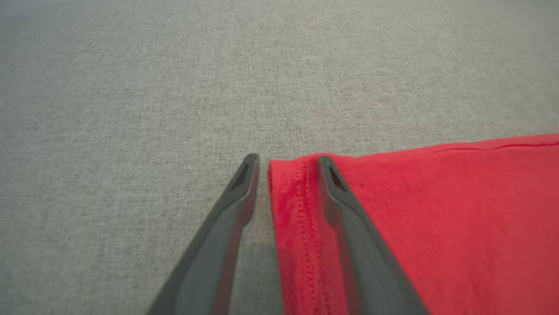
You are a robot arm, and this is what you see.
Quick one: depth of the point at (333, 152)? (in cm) 11.3 cm.
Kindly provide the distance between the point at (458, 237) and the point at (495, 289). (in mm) 25 mm.
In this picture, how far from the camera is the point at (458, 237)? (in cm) 9.6 cm.
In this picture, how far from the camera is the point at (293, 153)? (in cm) 11.3 cm.
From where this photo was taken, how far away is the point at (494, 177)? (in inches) 4.2 in.
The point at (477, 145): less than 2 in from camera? Nope.
